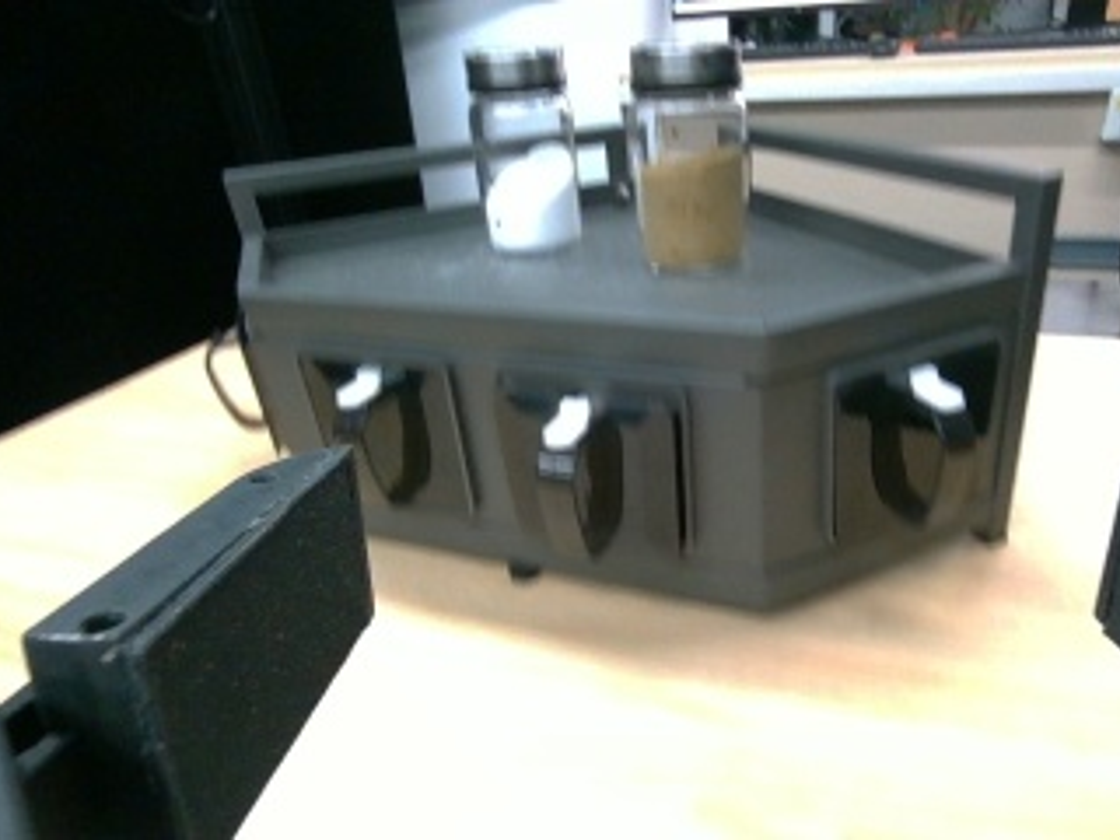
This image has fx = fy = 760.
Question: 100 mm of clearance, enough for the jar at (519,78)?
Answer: Yep.

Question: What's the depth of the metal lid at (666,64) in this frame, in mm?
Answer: I'd estimate 383 mm.

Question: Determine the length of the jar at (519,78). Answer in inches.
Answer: I make the jar at (519,78) about 4 in.

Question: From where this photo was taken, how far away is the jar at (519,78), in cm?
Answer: 44 cm from the camera.

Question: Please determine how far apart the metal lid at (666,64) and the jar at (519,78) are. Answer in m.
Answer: 0.10 m or so.

